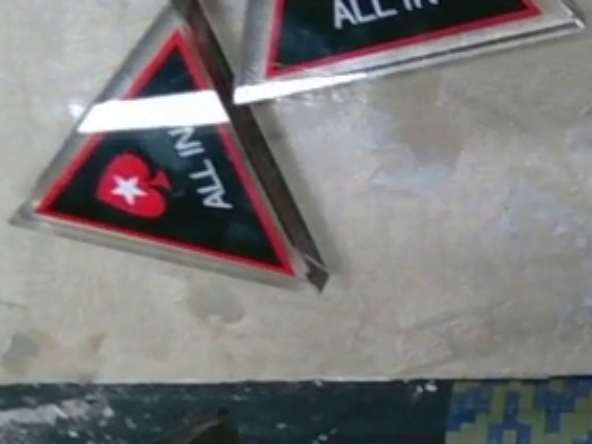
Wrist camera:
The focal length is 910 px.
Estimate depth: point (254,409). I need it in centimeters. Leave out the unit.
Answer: 24
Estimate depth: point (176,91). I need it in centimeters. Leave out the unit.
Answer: 19
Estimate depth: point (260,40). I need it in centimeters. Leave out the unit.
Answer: 18
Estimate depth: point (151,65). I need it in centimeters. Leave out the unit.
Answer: 19
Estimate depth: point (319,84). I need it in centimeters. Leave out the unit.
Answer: 18
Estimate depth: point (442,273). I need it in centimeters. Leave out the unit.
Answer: 20
